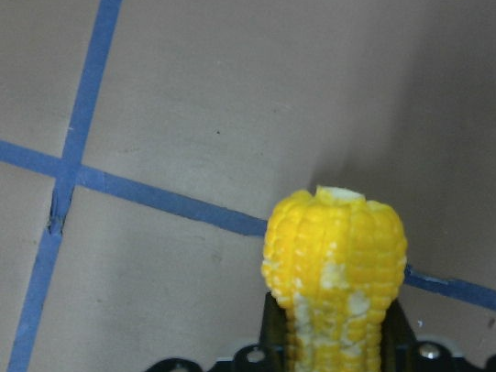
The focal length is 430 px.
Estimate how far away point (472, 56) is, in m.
0.205
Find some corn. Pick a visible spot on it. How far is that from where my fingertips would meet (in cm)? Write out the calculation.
Where the fingertips would meet: at (328, 318), depth ≈ 16.0 cm
Corn: at (333, 267), depth ≈ 13.2 cm
Ahead = object depth − fingertip depth = 13.2 − 16.0 = -2.8 cm
Right of the fingertips ≈ -0.1 cm
Down from the fingertips ≈ -2.6 cm
Total distance = √(ahead² + right² + down²) = √((-2.8)² + (-0.1)² + (-2.6)²) = 3.8 cm
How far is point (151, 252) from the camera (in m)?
0.212
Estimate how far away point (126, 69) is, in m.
0.206
